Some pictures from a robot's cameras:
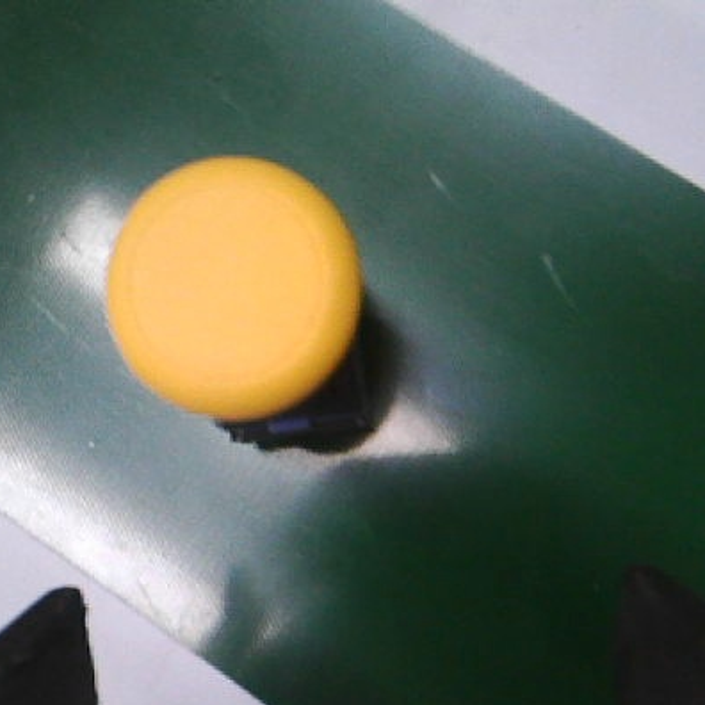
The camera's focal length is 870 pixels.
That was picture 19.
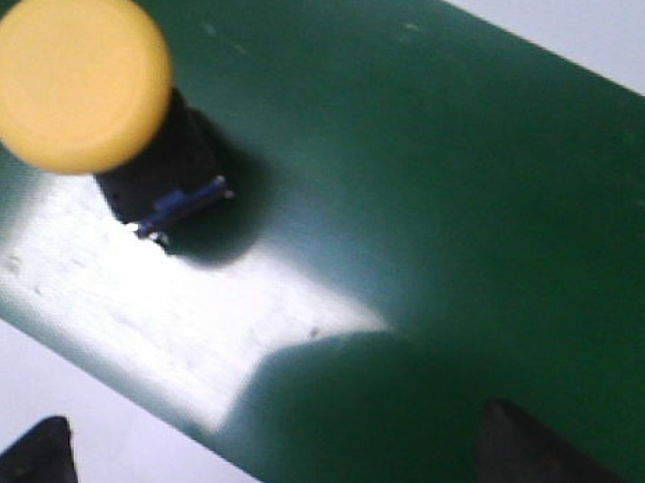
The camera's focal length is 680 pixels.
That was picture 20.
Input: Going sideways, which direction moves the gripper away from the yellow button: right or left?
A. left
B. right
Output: B
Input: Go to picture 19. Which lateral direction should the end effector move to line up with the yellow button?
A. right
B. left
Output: B
